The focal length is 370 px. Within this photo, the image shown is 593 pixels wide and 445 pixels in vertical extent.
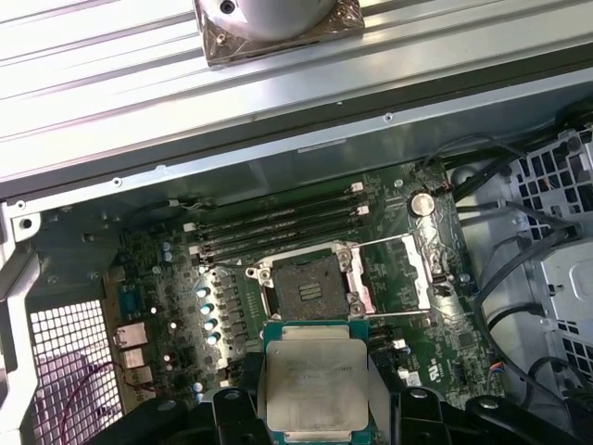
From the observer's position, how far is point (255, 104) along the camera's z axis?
0.360 m

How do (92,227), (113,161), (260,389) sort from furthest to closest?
(92,227) → (113,161) → (260,389)

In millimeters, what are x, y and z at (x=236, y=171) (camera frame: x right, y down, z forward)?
(-36, -35, 230)

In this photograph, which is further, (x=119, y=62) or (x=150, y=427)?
(x=119, y=62)

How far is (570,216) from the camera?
27.6 cm

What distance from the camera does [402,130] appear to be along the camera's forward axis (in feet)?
0.659

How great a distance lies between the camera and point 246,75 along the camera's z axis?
1.195 feet

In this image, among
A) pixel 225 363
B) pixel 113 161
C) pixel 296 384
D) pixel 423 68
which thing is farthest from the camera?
pixel 423 68

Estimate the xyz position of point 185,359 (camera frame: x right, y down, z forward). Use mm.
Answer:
(-93, 113, 313)

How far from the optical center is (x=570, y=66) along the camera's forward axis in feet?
0.592

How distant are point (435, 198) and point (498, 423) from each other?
0.251 m

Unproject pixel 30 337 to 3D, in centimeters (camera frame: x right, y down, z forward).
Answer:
(-14.3, 6.0, 19.7)

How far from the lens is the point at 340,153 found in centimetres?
25.0

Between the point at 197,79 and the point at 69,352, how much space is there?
0.267m

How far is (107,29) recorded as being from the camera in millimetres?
367

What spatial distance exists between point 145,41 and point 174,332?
28.8 centimetres

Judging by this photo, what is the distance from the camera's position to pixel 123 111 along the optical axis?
36.2cm

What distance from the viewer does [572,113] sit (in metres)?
0.268

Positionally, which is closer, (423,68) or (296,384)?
(296,384)

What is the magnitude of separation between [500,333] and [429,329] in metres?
0.069

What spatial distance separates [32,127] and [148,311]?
0.713ft

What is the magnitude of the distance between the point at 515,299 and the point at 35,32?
0.527 meters
